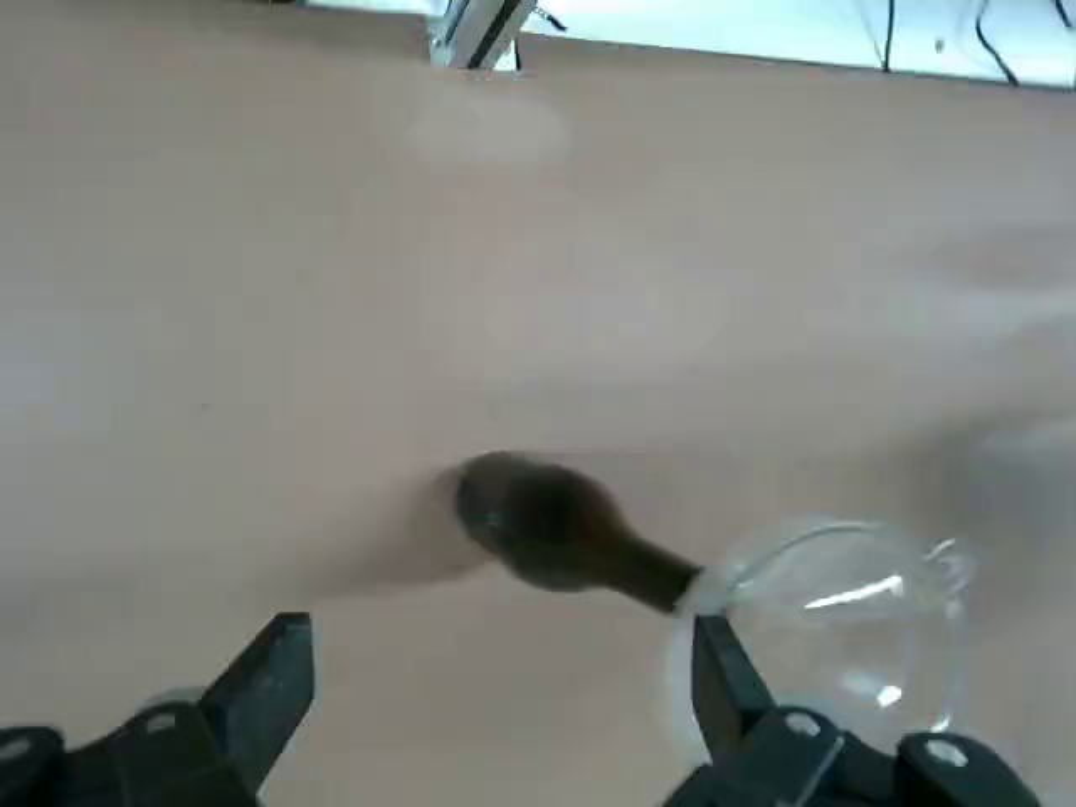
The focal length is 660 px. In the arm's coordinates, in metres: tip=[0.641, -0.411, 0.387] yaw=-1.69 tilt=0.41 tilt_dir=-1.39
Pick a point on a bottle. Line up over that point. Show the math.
Bottle: at (542, 520)
Where the gripper would land: (352, 472)
Error right in the picture ≈ 0.102 m
Error up in the picture ≈ -0.020 m
Picture right, in the arm's axes = (cos(yaw), sin(yaw)) = (cos(-1.69), sin(-1.69)) = (-0.119, -0.993)
Picture up, in the arm's axes = (-sin(yaw), cos(yaw)) = (0.993, -0.119)
Move = error right * picture right + error up * picture up = 0.102 * (-0.119, -0.993) + (-0.020) * (0.993, -0.119) = (-0.032, -0.099) m
Target = tip + move = (0.641, -0.411) + (-0.032, -0.099) = (0.609, -0.510) m
Length of the move = sqrt((-0.032)^2 + (-0.099)^2) = 0.104 m
Lined up already (within 0.02 m)? 0.104 >= 0.02, so no
